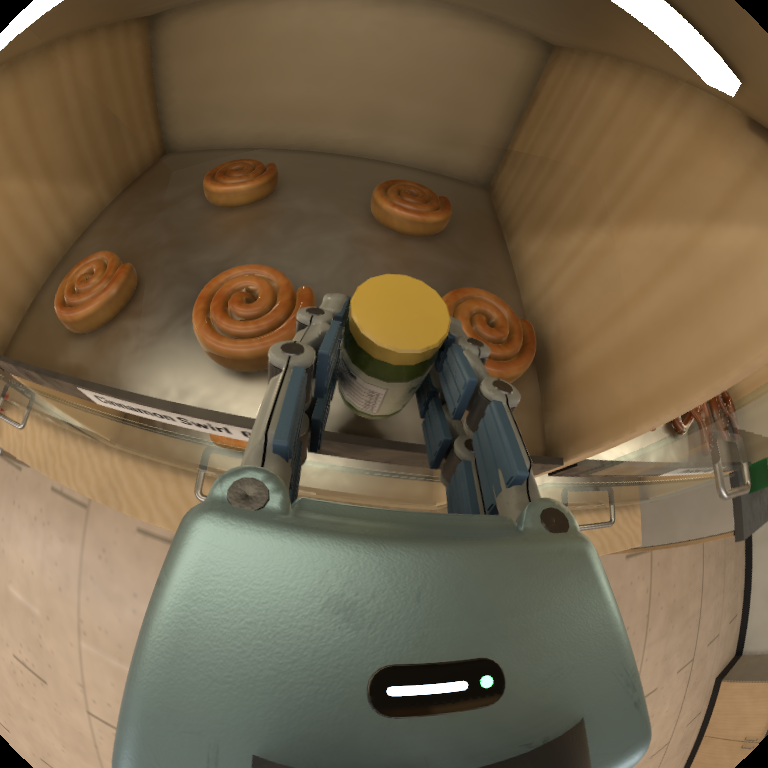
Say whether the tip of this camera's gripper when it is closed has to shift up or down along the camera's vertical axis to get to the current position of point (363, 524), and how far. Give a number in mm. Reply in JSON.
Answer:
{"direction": "down", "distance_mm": 34}

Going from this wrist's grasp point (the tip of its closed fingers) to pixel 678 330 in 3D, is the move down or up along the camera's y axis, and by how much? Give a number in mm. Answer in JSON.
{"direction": "up", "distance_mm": 21}

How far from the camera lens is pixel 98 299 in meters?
0.187

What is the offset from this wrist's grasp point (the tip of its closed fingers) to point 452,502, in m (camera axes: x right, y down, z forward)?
(0.025, 0.053, -0.040)

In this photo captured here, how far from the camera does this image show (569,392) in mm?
220

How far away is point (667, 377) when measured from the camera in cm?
12.7

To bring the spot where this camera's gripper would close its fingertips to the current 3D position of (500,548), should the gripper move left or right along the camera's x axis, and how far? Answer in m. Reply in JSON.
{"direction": "right", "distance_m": 0.020}

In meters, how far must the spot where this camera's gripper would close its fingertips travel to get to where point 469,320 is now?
0.123

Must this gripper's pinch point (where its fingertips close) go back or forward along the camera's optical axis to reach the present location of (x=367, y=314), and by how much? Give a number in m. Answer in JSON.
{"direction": "back", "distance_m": 0.030}

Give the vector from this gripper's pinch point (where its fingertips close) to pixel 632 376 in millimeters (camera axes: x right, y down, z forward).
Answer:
(157, 5, 7)

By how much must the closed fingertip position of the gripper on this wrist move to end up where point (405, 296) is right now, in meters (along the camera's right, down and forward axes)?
(0.008, -0.027, -0.022)

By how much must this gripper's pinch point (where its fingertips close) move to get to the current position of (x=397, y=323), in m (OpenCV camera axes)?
(0.004, -0.014, -0.030)

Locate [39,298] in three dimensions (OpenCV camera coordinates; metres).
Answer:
(-0.413, -0.102, 0.200)

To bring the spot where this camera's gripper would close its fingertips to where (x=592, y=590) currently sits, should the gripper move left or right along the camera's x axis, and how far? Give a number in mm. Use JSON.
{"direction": "right", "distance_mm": 38}

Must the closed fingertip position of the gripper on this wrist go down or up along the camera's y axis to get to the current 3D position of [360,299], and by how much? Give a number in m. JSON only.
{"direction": "up", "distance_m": 0.024}

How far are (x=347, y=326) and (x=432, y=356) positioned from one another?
0.039m

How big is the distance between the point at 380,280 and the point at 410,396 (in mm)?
61

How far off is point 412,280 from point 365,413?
0.074 metres

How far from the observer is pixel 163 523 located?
403mm

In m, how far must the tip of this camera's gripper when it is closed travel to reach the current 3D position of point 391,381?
0.018
